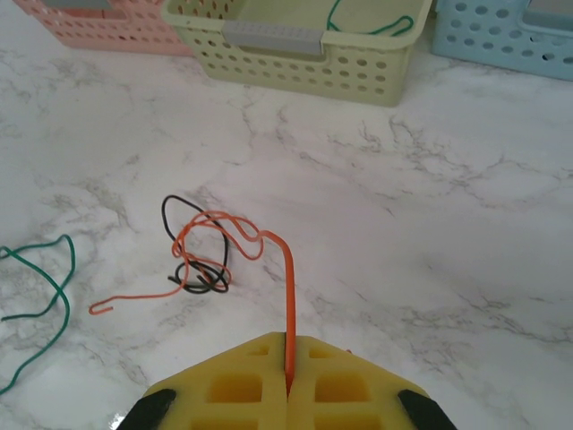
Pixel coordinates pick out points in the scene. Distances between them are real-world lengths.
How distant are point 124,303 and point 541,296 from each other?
312mm

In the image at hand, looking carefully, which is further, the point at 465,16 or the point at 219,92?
the point at 219,92

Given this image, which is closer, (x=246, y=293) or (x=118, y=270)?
(x=246, y=293)

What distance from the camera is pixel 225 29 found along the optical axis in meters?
0.268

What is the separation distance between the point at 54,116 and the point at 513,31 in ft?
1.462

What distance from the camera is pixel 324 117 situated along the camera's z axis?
0.319 metres

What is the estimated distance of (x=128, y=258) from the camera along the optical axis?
306 millimetres

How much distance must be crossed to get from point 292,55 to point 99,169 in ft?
0.711

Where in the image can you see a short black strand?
(195, 288)

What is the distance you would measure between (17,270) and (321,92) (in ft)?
1.063

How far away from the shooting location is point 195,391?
0.064 m

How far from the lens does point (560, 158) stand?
267 mm

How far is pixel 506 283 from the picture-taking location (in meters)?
0.243

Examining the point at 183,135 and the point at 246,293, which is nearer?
the point at 246,293

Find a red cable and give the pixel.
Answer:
[288, 287]

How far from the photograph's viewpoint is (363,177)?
292mm

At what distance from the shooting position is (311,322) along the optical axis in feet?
0.851

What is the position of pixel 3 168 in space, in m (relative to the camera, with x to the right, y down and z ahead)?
(-0.302, -0.052, 0.373)

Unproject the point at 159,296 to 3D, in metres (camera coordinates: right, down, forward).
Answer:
(-0.104, 0.065, 0.288)
